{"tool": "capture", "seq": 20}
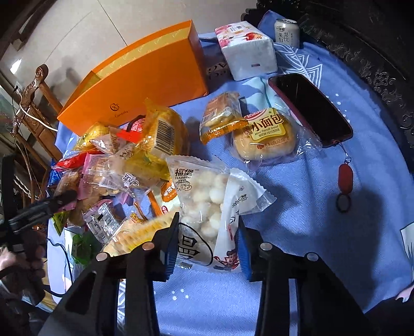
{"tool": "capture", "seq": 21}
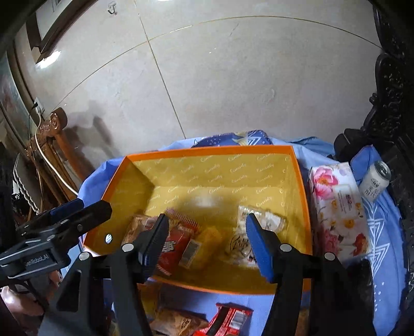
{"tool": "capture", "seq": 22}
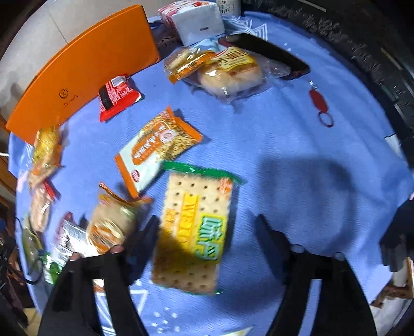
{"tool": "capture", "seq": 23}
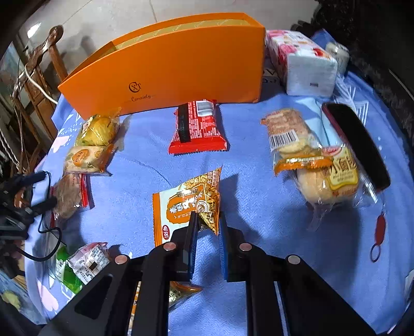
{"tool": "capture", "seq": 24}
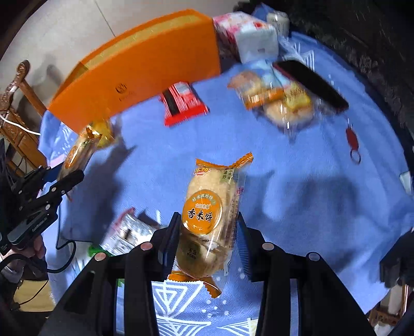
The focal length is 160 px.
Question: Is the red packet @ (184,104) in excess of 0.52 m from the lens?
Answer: no

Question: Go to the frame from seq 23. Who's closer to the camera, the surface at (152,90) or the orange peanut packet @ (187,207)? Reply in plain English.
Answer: The orange peanut packet @ (187,207) sits closer.

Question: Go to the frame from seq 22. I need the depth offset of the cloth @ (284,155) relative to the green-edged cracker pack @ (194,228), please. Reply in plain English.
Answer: 0.028 m farther.

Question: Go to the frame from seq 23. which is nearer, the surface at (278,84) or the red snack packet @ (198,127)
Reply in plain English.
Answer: The red snack packet @ (198,127) is in front.

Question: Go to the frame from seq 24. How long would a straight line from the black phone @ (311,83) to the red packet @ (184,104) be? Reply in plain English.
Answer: About 0.231 m.

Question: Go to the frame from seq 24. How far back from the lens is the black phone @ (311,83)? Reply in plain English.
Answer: 0.209 m.

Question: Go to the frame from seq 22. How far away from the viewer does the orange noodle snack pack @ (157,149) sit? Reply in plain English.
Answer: 0.136 m, roughly.

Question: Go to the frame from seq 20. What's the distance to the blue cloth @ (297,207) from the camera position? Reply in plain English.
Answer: The camera is 0.151 m from the blue cloth @ (297,207).

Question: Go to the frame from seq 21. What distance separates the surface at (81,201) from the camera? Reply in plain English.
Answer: Its depth is about 0.178 m.

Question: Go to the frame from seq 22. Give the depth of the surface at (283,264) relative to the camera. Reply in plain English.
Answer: Its depth is about 0.064 m.

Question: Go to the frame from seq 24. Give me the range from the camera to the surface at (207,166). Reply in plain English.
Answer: Looks like 0.120 m.

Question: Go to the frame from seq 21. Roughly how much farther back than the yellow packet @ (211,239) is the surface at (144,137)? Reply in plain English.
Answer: Something like 0.197 m.

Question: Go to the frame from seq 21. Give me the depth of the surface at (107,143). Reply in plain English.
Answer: Roughly 0.500 m from the viewpoint.

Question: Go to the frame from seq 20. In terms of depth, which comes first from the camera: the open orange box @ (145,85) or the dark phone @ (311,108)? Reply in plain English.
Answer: Looks like the dark phone.

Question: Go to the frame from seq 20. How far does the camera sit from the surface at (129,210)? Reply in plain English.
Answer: 0.208 m or so.

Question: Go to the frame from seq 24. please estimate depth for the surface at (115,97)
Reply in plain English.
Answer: The depth is 0.227 m.

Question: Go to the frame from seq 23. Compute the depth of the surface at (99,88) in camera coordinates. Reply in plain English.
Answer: Roughly 0.177 m from the viewpoint.

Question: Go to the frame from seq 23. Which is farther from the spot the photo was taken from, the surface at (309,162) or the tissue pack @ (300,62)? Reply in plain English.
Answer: The tissue pack @ (300,62), I'd say.

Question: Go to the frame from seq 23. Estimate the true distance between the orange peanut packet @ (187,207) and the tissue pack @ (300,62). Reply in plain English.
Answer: 0.236 m

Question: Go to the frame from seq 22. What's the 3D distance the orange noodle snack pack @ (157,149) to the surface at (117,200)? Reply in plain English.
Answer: Around 0.057 m, point to point.

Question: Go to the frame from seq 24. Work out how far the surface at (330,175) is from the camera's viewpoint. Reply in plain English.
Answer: Roughly 0.158 m.

